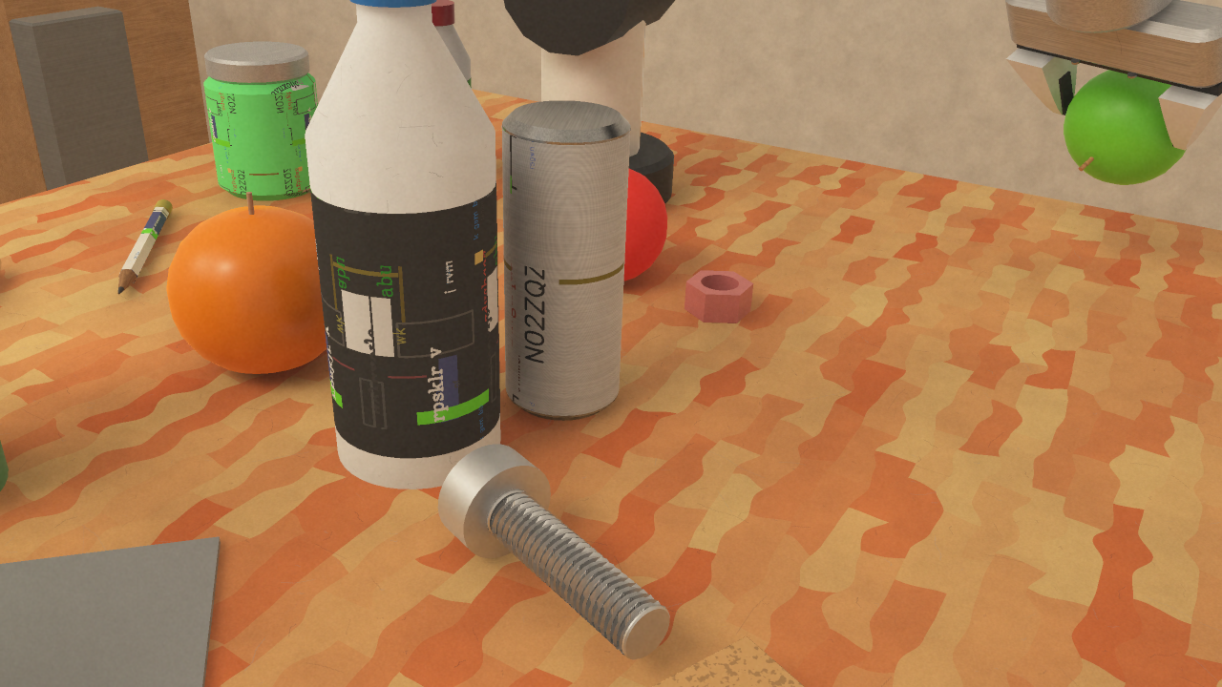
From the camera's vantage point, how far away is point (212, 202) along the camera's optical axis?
2.294ft

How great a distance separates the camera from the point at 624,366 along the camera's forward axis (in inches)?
20.30

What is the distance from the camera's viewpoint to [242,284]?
451mm

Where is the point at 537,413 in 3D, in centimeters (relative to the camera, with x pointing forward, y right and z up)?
(46.5, -3.3, -3.1)

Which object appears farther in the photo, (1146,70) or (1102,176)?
(1102,176)

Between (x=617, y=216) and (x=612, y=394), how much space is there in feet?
0.286

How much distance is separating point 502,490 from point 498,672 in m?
0.065

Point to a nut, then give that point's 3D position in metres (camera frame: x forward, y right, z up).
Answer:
(718, 297), at (0.555, 0.058, 0.025)

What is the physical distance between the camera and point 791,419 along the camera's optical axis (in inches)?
18.76

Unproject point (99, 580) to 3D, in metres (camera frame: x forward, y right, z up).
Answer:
(0.360, -0.177, -0.082)

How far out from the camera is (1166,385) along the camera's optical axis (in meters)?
0.518

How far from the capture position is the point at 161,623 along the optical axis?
13.48 inches

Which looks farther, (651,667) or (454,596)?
(454,596)

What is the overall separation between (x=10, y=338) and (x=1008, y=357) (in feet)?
1.667

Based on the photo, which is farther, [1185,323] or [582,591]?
[1185,323]

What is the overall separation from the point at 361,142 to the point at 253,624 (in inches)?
6.57

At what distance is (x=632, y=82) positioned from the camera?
68.3 centimetres

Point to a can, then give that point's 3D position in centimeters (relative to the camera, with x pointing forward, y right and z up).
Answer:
(564, 256), at (42.7, -1.9, 3.6)

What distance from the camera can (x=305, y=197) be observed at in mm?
714
